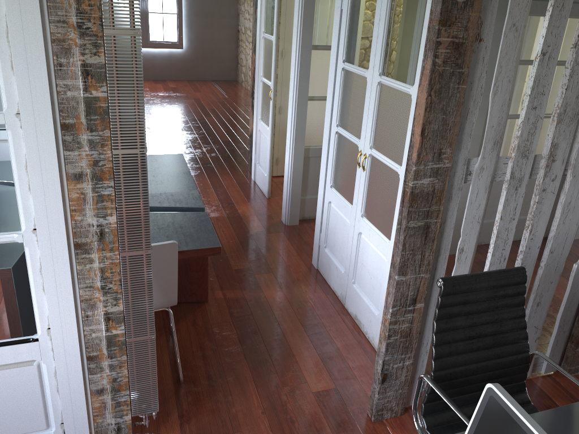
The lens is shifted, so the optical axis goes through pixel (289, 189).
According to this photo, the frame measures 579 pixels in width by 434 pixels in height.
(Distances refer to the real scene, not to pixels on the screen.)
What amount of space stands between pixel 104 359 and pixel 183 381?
0.83 m

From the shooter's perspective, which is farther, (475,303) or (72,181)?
(475,303)

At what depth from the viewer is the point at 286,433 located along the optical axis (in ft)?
8.12

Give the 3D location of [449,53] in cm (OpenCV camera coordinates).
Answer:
(61, -51, 191)

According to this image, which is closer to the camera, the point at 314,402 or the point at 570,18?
the point at 314,402

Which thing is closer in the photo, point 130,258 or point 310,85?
point 130,258

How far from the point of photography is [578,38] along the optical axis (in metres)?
2.13

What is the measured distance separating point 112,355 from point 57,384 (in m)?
0.25

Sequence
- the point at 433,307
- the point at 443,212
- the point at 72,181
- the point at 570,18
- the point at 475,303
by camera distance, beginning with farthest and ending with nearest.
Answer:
the point at 570,18 > the point at 433,307 > the point at 443,212 > the point at 475,303 > the point at 72,181

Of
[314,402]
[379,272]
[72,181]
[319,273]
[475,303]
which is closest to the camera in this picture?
[72,181]

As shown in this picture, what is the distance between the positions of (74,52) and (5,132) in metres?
0.36

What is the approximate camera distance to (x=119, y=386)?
6.90 ft

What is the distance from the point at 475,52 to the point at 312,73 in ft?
7.89

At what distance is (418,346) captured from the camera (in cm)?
252

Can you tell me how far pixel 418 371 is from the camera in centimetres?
259

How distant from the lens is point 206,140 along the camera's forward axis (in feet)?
23.0

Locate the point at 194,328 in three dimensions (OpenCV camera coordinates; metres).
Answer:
(-0.61, 0.89, 3.18)

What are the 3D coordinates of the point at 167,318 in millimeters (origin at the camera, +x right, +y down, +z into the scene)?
(-798, 844, 3263)

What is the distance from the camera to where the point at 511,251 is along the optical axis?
4.44m

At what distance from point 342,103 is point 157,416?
2.17m

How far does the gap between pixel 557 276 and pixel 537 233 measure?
0.36 m

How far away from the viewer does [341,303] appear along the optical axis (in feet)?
11.6

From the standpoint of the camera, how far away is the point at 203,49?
1111 cm
